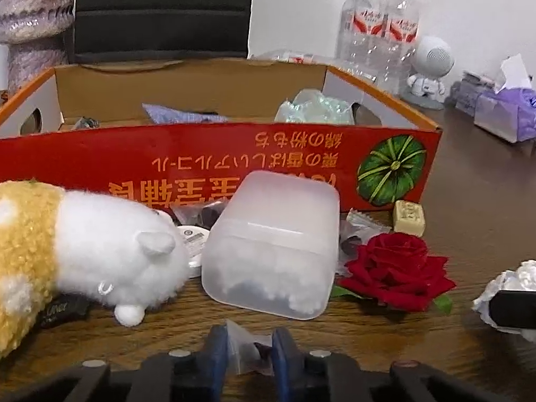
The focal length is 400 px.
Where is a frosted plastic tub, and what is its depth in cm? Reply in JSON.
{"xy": [273, 253], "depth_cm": 18.8}
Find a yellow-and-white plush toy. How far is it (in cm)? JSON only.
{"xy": [42, 256], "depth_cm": 16.1}
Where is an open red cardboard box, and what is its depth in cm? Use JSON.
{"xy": [169, 163], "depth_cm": 23.9}
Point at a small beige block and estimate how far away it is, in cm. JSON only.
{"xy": [411, 217], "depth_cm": 27.7}
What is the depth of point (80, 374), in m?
0.087
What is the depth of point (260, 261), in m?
0.189
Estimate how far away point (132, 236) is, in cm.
17.7
